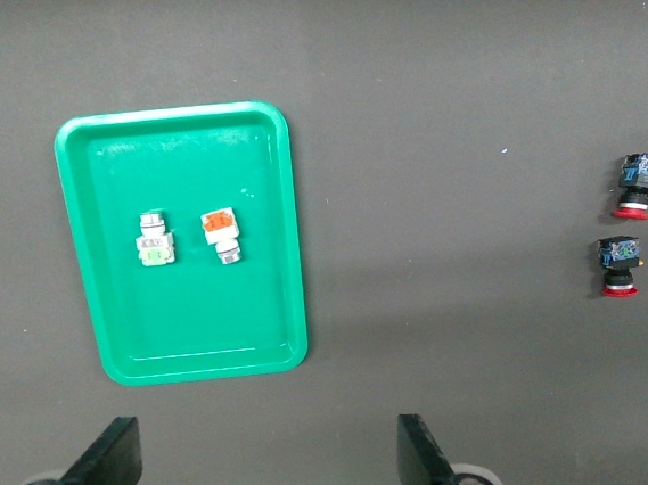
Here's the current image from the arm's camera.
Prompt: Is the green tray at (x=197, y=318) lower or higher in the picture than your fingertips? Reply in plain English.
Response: The green tray at (x=197, y=318) is higher in the picture.

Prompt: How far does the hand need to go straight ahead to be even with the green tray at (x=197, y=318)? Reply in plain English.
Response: In the pointing direction, the distance still to close between the jaws and the green tray at (x=197, y=318) is 41.0 cm.

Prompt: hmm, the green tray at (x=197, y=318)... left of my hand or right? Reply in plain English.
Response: Relative to the gripper, the green tray at (x=197, y=318) is on the left.

